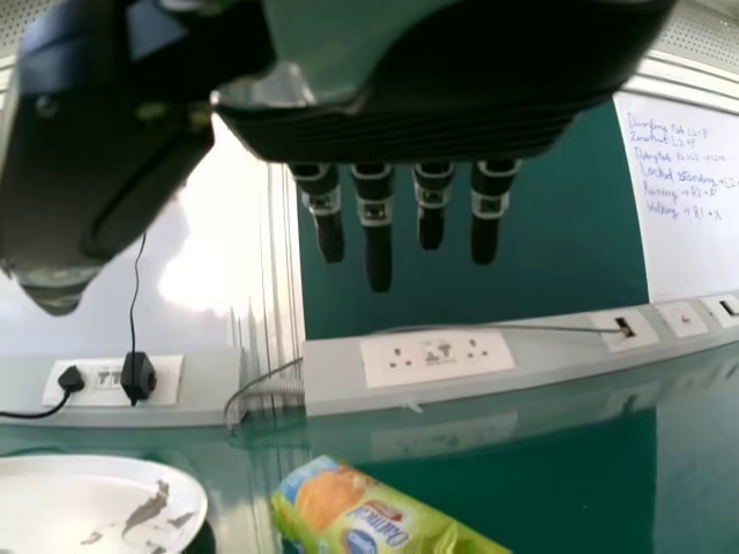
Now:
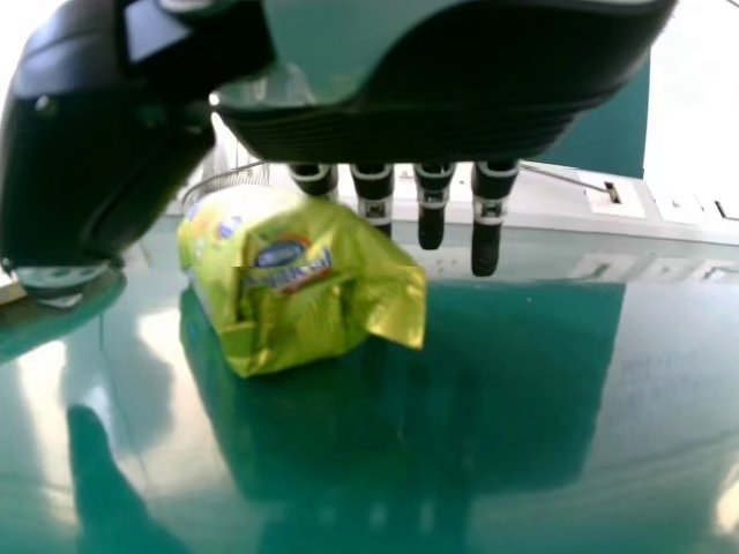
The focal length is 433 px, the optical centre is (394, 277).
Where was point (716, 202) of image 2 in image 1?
[721, 302]
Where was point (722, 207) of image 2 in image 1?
[728, 305]
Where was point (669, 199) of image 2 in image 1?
[678, 315]
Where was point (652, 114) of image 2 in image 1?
[645, 239]
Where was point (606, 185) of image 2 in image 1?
[618, 322]
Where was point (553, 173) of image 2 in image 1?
[568, 327]
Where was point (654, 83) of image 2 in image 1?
[640, 209]
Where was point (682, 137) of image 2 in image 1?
[677, 251]
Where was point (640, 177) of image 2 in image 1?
[647, 302]
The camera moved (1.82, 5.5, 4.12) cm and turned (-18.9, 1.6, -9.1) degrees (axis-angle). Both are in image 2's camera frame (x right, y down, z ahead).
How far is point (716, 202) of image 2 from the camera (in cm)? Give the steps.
In image 1: (721, 302)
Lens distortion: too large to triangulate
Estimated depth ≈ 71.4 cm
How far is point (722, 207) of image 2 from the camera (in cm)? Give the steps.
In image 1: (728, 305)
Lens distortion: too large to triangulate
Estimated depth ≈ 71.2 cm
